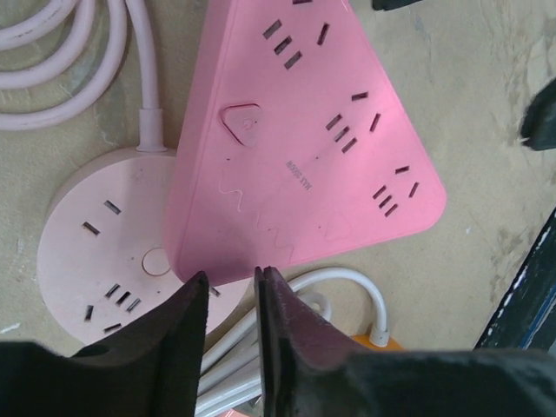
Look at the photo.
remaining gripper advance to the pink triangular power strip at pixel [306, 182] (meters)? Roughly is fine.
0.03 m
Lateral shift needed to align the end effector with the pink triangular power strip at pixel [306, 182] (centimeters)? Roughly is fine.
3 cm right
